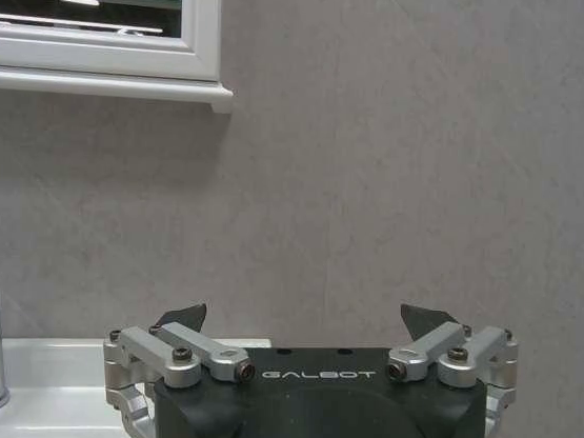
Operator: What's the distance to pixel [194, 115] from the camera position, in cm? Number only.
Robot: 63.1
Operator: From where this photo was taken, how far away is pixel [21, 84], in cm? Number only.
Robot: 49.4
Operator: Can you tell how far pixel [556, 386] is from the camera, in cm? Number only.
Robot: 77.7
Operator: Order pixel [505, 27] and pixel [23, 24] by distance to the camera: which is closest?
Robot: pixel [23, 24]
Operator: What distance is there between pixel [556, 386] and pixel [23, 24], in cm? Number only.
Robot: 104.9
